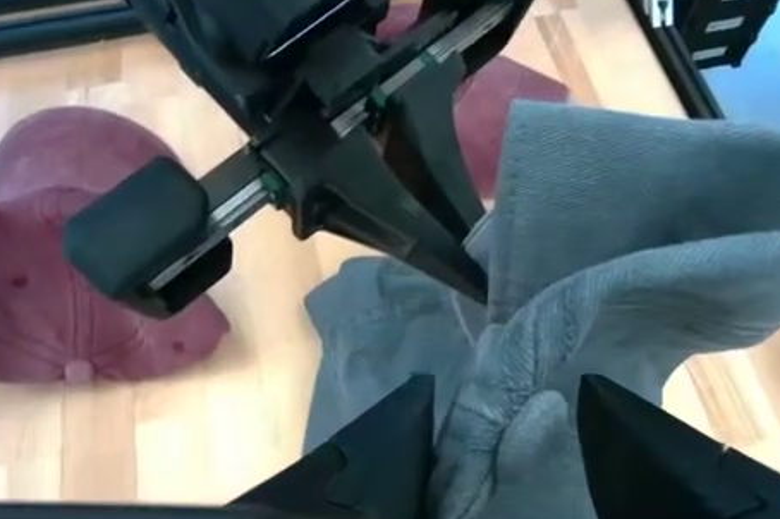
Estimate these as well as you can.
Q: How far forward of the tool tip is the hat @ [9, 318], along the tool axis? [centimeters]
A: approx. 22.1 cm
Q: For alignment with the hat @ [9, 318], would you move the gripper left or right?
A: left
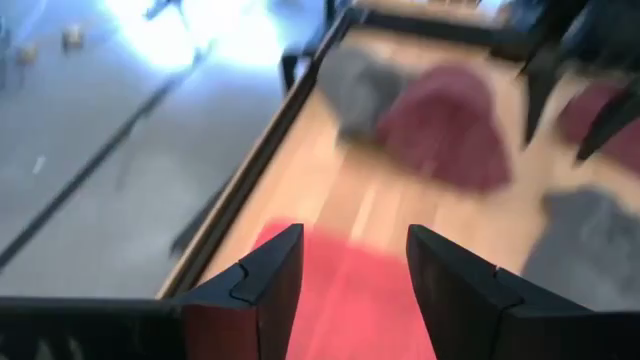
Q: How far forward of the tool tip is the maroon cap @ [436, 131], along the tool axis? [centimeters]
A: approx. 33.2 cm
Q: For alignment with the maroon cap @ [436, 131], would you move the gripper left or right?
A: right
